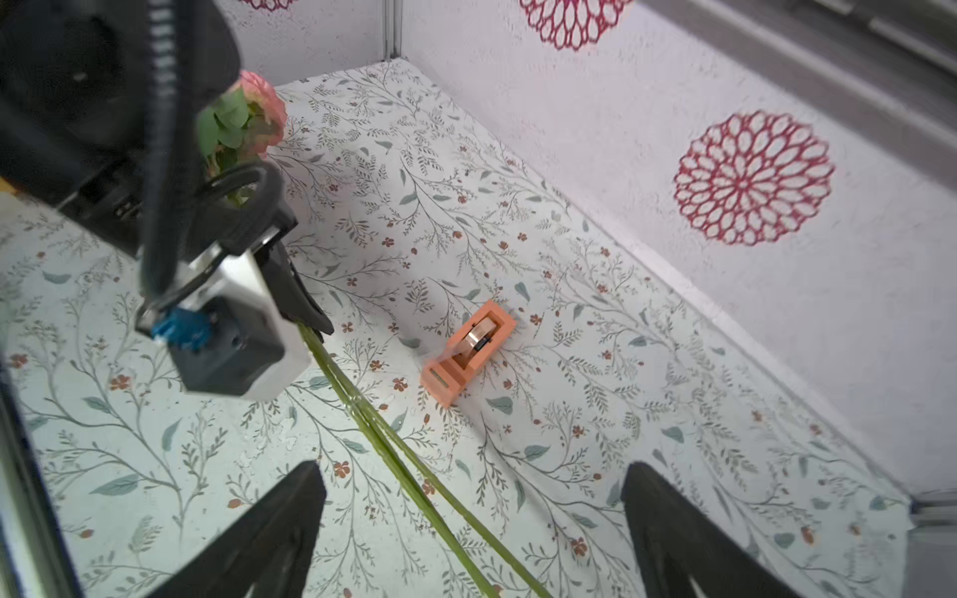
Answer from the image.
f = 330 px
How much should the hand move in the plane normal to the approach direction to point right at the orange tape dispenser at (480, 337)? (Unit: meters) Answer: Right by 0.003 m, then down by 0.117 m.
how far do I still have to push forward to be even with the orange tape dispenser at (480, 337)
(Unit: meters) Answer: Approximately 0.247 m.
